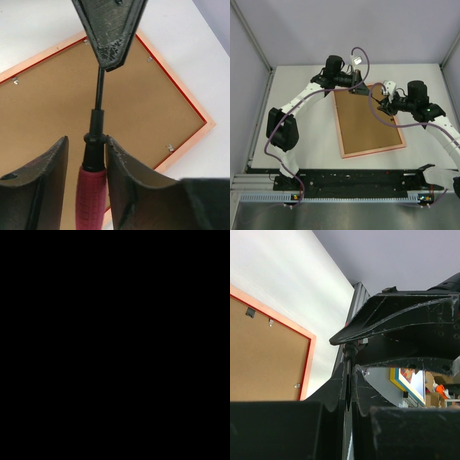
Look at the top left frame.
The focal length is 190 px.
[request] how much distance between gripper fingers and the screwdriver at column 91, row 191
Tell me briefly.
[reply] Measured from the fingertips, the screwdriver at column 91, row 191 is 3.9cm away.
